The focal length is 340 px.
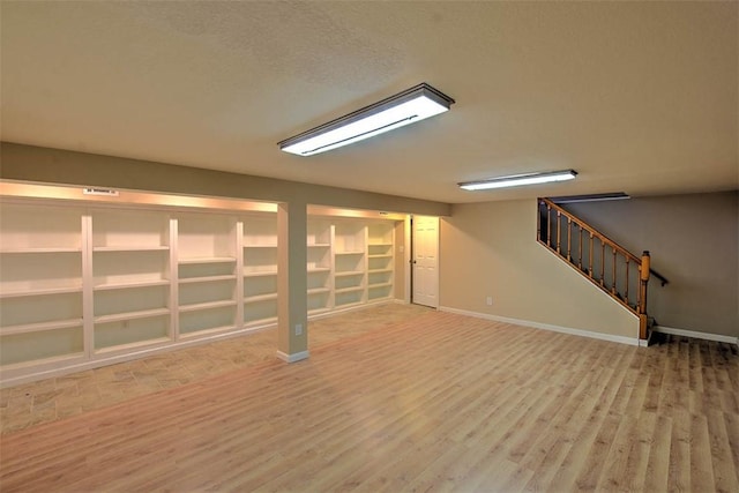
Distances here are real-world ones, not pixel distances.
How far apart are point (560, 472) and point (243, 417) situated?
244cm

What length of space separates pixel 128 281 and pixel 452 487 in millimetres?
4480

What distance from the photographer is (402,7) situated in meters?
0.99

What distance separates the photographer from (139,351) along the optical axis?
430cm

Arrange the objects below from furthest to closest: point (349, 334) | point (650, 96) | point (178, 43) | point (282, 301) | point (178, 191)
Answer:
point (349, 334) → point (282, 301) → point (178, 191) → point (650, 96) → point (178, 43)

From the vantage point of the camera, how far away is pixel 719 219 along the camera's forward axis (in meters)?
4.88

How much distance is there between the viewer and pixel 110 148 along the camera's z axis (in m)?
2.59

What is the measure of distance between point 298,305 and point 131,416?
6.25 feet

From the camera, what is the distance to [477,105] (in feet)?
5.73

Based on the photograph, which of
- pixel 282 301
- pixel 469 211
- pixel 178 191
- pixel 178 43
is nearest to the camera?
pixel 178 43

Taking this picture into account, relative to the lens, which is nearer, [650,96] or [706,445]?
[650,96]

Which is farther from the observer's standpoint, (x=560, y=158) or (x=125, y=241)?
(x=125, y=241)

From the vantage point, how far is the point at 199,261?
4.86 meters

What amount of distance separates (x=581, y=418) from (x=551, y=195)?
3504 millimetres

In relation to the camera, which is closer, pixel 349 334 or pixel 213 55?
pixel 213 55

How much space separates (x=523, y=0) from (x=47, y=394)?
4812 millimetres

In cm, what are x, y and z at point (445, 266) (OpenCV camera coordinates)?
(156, 41, 702)

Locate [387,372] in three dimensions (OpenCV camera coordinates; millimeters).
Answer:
(205, 1441, 3893)

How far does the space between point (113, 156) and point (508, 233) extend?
569cm

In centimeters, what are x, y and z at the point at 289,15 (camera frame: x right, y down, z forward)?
(-24, -70, 103)

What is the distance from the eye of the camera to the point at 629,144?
2418 millimetres

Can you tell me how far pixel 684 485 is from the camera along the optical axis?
6.97 ft

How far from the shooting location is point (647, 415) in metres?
2.96
